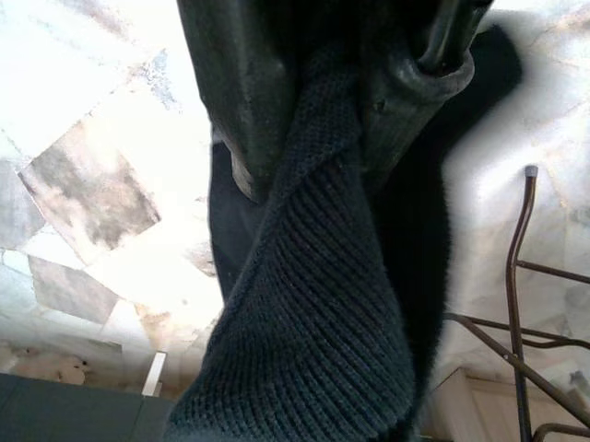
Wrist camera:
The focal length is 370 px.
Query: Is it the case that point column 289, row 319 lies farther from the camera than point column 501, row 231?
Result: nope
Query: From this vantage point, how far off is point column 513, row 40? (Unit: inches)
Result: 27.1 inches
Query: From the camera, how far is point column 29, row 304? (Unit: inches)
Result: 47.0 inches
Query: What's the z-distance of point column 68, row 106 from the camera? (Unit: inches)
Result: 30.6 inches
